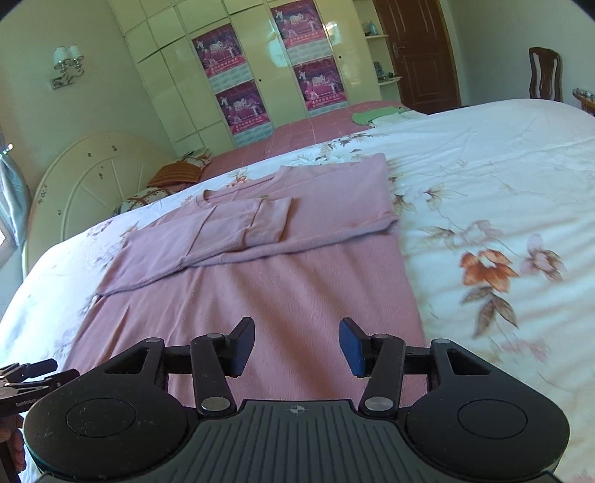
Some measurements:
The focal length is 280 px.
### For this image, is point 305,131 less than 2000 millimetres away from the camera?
yes

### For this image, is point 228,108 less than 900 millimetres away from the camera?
no

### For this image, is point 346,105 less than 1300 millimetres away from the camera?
no

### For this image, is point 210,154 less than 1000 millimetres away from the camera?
no

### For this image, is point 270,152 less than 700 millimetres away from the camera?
no

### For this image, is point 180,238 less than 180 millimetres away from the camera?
no

